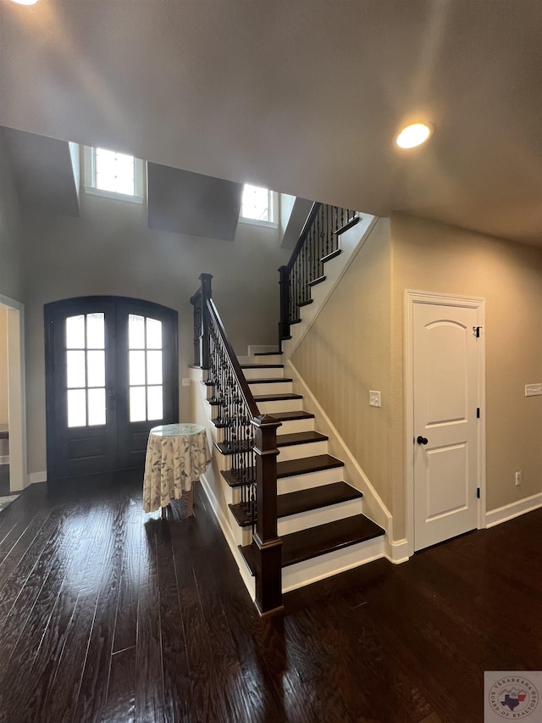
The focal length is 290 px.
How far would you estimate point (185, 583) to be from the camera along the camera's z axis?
1999 millimetres

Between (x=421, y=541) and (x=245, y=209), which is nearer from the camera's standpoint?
(x=421, y=541)

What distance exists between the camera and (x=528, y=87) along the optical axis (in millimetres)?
1211

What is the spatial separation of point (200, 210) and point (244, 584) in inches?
174

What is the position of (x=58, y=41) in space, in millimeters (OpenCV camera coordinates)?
(-749, -1128, 1014)

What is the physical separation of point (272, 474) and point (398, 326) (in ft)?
4.73

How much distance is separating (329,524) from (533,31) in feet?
9.32

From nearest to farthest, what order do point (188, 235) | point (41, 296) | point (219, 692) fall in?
point (219, 692), point (41, 296), point (188, 235)

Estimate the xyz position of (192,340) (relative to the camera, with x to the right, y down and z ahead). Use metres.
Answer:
(-1.22, -0.33, 4.48)

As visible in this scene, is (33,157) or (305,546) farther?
(33,157)

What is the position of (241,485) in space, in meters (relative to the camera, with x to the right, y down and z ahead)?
(-0.23, 0.97, 2.25)

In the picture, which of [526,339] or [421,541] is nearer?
[421,541]

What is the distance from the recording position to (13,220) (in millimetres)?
3490

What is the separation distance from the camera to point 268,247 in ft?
16.4

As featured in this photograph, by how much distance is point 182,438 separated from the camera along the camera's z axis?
274 centimetres

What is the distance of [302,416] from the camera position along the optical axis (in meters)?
3.10

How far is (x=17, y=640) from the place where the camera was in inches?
62.2

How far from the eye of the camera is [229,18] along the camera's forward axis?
3.12ft

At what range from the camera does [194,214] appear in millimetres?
4223

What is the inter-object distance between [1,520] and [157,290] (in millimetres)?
3163

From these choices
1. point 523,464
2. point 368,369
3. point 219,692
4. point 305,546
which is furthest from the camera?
point 523,464

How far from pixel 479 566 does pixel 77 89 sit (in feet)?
12.1

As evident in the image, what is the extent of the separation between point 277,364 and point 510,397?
2537 mm
